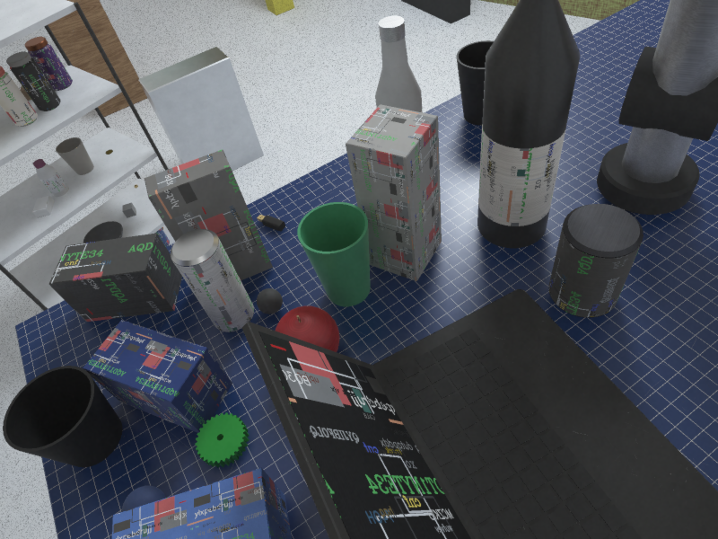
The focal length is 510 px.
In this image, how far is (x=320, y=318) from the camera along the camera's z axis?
0.54 meters

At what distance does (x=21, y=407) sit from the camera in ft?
1.67

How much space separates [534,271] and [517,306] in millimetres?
67

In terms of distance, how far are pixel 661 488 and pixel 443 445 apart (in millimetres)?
186

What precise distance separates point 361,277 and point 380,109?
0.613 ft

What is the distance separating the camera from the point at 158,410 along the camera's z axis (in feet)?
1.75

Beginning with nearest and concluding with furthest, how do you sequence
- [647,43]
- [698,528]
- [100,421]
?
[698,528] < [100,421] < [647,43]

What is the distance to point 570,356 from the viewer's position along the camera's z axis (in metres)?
0.53

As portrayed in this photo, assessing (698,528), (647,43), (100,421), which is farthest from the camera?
(647,43)

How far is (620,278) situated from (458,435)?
0.23 m

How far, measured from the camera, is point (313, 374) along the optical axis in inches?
17.01

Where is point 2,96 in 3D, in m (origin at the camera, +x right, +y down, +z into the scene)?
(-0.942, -0.456, 1.336)

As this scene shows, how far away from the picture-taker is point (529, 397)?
19.83 inches

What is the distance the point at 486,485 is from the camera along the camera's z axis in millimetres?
456

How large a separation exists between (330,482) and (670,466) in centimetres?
31.5

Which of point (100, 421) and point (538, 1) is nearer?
point (538, 1)

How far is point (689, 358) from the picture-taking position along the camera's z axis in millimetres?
518

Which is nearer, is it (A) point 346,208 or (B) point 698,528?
(B) point 698,528

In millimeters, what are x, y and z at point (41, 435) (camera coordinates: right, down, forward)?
(-329, 172, 525)

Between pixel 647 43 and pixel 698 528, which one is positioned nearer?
pixel 698 528

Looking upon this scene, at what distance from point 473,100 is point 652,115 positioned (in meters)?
0.28

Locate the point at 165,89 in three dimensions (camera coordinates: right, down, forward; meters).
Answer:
(-0.747, -0.695, 1.955)

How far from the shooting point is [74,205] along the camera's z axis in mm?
1539
